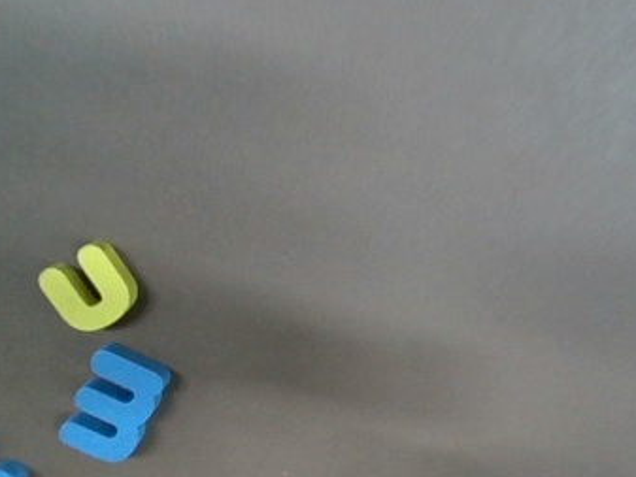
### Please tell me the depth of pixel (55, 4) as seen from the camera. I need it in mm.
228 millimeters

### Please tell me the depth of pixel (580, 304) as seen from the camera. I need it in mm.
230 millimeters

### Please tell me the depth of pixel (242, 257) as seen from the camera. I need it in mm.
238 millimeters

